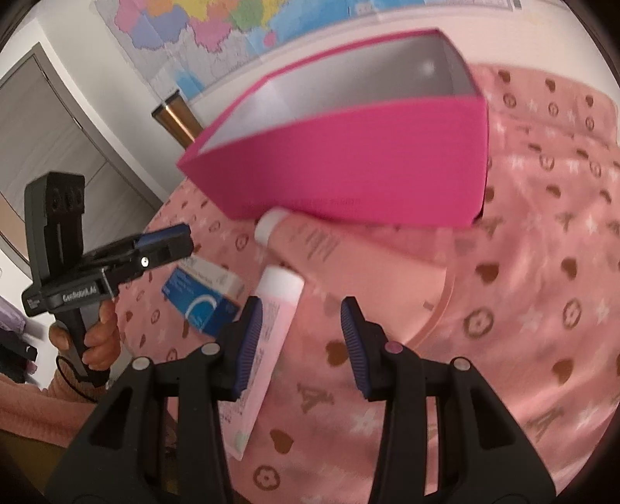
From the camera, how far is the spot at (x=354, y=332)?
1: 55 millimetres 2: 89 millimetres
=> 2
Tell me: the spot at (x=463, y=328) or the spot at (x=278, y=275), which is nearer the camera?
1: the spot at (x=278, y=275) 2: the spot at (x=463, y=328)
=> 2
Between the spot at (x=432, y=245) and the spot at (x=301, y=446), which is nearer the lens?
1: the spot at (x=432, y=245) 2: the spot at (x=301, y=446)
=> 2
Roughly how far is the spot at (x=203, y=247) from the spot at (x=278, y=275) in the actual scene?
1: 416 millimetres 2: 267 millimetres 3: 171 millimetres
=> 3
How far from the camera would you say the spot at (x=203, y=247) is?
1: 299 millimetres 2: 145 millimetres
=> 1
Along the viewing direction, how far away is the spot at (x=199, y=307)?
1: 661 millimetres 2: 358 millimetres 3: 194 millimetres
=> 3
